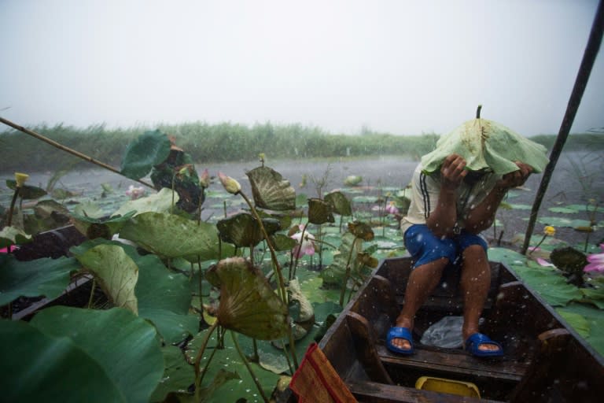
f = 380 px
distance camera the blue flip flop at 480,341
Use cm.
159.8
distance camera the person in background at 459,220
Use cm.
194.2
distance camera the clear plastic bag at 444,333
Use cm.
192.3
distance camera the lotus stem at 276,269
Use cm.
121.0
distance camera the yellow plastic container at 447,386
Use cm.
141.5
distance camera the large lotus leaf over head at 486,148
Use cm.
158.5
